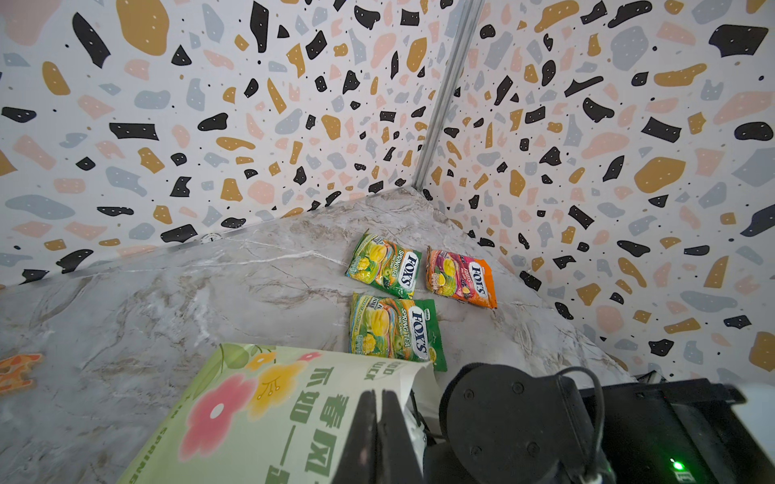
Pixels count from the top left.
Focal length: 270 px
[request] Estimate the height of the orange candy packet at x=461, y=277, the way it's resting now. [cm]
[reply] Its top is 4.0 centimetres up.
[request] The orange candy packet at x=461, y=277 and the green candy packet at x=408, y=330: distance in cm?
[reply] It's about 18.4 centimetres.
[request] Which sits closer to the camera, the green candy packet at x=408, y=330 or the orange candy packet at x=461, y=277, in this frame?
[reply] The green candy packet, it seems.
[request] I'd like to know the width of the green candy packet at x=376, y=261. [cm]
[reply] That'd be about 14.1 centimetres.
